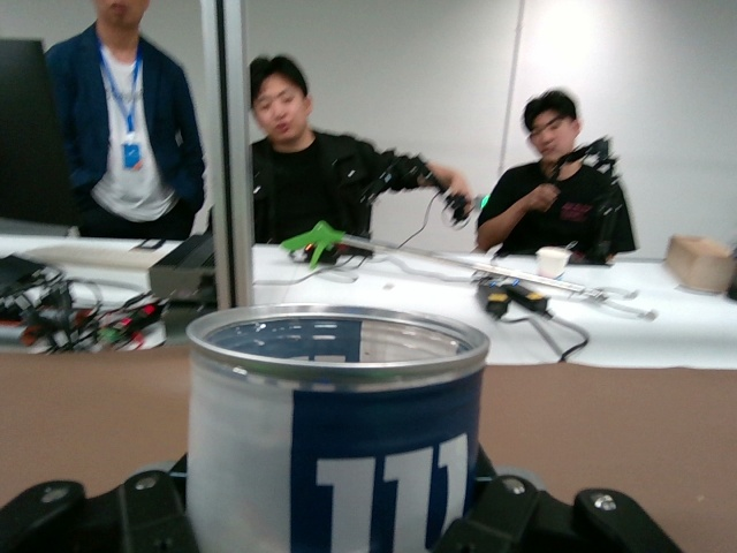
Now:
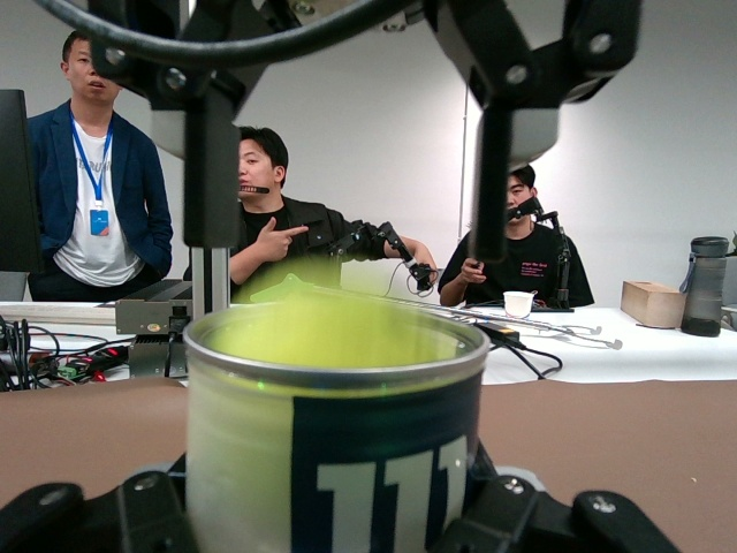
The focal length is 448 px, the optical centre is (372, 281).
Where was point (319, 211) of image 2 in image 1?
[349, 145]
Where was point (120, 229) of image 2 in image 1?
[154, 162]
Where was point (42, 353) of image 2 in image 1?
[85, 310]
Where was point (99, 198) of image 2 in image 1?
[131, 131]
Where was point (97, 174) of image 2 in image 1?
[128, 105]
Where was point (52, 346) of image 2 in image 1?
[95, 298]
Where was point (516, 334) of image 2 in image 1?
[544, 301]
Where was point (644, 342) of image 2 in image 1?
[681, 312]
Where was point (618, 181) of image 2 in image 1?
[687, 103]
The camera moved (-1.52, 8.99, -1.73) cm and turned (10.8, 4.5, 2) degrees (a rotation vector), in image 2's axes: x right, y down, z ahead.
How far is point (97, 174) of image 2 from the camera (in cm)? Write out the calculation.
Same point in image 1: (128, 105)
Lens distortion: small
With the camera's turn undone = (128, 105) rotated by (-10.8, -4.5, -2) degrees = (90, 200)
Disparity in y = 200 - 174 = 26 px
Pixels from centre = 200 - 281 = -81 px
Depth = (focal length · move down - pixels from centre · move ahead) / disparity = (448 · 8.99 - (-81) · (-1.73)) / 26 = (4027.52 - 140.13) / 26 = 3887.39 / 26 = 149.5 cm
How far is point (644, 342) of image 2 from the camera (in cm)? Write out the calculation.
Same point in image 1: (681, 312)
Lens distortion: small
With the camera's turn undone = (681, 312) rotated by (-10.8, -4.5, -2) degrees = (642, 385)
Disparity in y = 385 - 342 = 43 px
Pixels from centre = 385 - 281 = 104 px
Depth = (focal length · move down - pixels from centre · move ahead) / disparity = (448 · 8.99 - 104 · (-1.73)) / 43 = (4027.52 - (-179.92)) / 43 = 4207.44 / 43 = 97.8 cm
